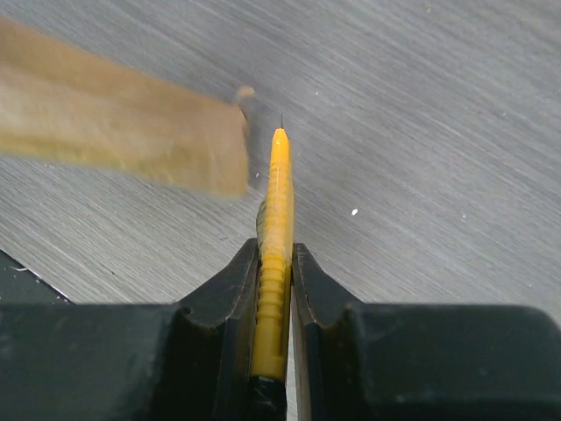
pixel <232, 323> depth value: 63 mm
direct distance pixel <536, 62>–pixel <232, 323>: 303 mm
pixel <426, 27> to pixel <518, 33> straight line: 67 mm
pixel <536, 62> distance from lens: 252 mm
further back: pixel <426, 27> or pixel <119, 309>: Pixel <426, 27>
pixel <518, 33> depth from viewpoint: 253 mm
